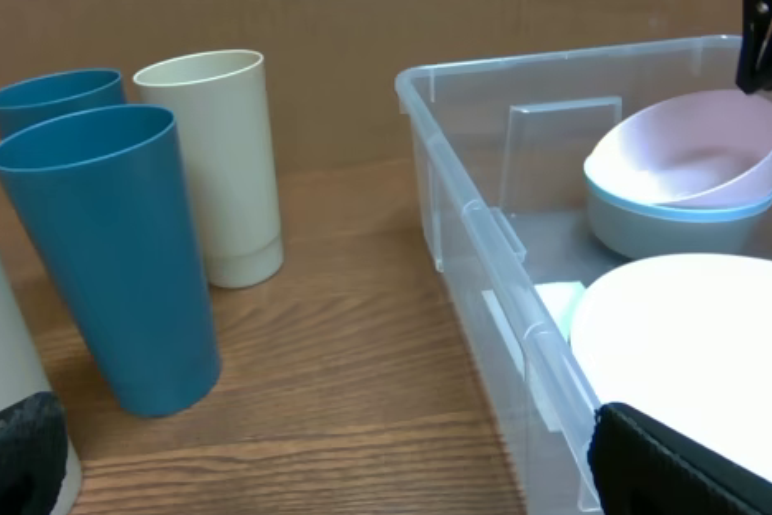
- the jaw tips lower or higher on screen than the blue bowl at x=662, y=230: lower
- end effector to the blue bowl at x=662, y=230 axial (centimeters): 24.6
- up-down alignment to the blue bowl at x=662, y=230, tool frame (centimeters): 8.2 down
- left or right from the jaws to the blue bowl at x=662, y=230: right
